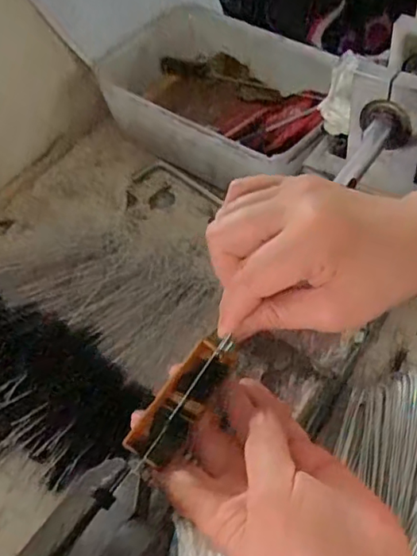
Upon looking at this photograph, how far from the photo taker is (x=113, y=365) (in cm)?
45.5

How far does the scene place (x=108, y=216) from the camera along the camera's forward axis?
0.613m

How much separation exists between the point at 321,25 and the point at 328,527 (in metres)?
1.327

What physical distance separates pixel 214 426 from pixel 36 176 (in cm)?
47.3

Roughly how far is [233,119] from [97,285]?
0.261 m

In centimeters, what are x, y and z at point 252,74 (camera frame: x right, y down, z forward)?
(5.3, -23.6, 68.1)

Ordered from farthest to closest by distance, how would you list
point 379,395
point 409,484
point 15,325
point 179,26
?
1. point 179,26
2. point 15,325
3. point 379,395
4. point 409,484

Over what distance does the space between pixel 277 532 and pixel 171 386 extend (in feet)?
0.362

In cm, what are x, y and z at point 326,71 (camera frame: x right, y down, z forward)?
(12.9, -22.2, 62.2)

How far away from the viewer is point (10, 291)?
20.24 inches

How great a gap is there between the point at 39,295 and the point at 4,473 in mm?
157

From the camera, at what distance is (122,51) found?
2.165 feet

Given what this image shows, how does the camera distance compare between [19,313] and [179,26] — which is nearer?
[19,313]

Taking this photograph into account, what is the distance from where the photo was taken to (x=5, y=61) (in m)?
0.640

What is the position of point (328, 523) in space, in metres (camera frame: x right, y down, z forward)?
(0.051, 0.105, 0.225)

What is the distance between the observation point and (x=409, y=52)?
0.452m

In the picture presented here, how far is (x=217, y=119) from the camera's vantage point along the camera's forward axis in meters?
0.658

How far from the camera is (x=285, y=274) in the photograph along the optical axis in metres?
0.260

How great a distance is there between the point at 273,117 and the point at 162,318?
0.274 meters

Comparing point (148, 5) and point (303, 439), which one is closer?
point (303, 439)

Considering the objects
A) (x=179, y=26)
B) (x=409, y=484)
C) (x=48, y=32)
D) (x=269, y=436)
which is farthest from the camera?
(x=179, y=26)

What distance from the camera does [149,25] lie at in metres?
0.673

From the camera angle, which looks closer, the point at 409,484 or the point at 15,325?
the point at 409,484
